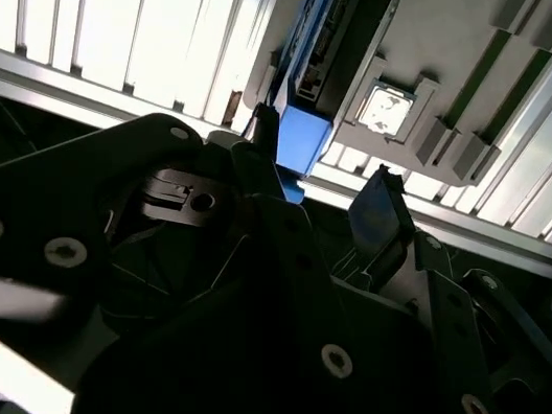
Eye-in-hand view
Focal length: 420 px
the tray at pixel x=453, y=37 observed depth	11.4 inches
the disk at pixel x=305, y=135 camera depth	6.7 inches
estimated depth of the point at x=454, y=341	3.2 inches
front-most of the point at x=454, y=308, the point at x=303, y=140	the point at x=454, y=308
